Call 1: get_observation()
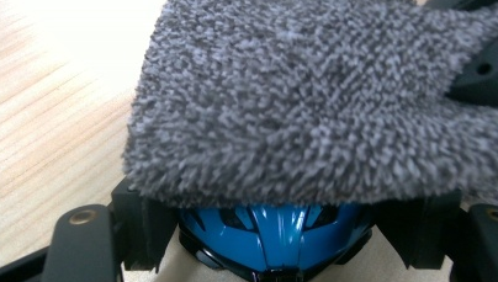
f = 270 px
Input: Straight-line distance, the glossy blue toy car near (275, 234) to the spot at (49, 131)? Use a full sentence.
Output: The vector from the glossy blue toy car near (275, 234) to the spot at (49, 131) has a length of 4.4 inches.
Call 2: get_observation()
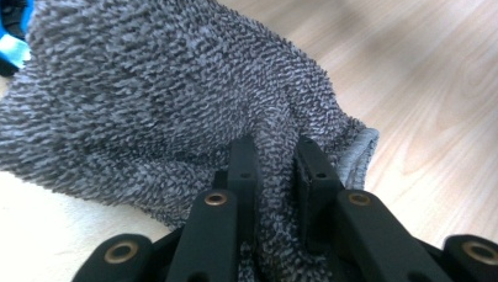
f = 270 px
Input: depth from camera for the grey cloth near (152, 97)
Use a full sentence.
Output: The grey cloth near (152, 97) lies at roughly 3.2 inches from the camera.
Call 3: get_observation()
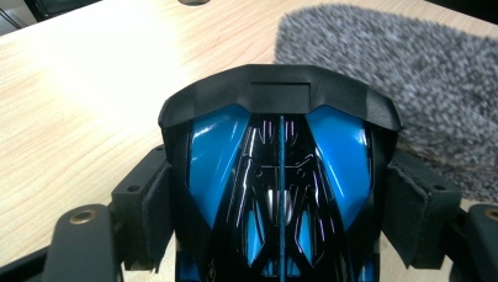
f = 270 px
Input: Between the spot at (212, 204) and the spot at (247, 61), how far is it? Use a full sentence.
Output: Measured point to point, the spot at (247, 61) and the spot at (212, 204) are 9.9 inches apart.
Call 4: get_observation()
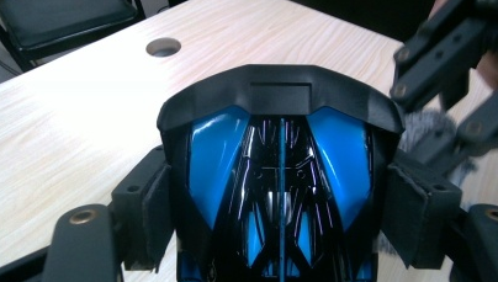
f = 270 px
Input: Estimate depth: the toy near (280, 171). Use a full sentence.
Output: The depth at the toy near (280, 171) is 3.0 inches.
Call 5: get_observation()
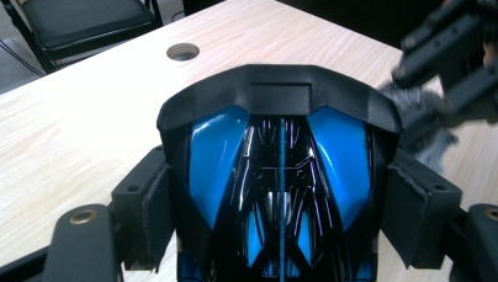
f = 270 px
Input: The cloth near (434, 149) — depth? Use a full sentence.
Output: Measured from the camera, the cloth near (434, 149) is 5.8 inches away.
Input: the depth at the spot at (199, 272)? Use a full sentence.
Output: The depth at the spot at (199, 272) is 2.9 inches.
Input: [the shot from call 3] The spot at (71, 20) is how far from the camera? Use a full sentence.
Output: The distance between the lens and the spot at (71, 20) is 13.5 inches.
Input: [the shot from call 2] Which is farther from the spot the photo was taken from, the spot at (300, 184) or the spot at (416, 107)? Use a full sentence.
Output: Between the spot at (300, 184) and the spot at (416, 107), the more distant from the lens is the spot at (416, 107).
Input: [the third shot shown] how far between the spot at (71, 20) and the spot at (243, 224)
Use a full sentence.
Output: In the real scene, the spot at (71, 20) and the spot at (243, 224) are separated by 15.6 inches, point to point.
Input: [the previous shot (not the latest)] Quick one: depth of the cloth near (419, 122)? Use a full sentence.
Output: The cloth near (419, 122) is at a depth of 4.7 inches.
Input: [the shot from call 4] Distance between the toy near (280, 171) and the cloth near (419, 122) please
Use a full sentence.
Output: Going straight from the toy near (280, 171) to the cloth near (419, 122) covers 3.2 inches.
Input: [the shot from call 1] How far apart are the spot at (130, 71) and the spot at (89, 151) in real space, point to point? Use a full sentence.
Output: Going straight from the spot at (130, 71) to the spot at (89, 151) covers 1.9 inches.
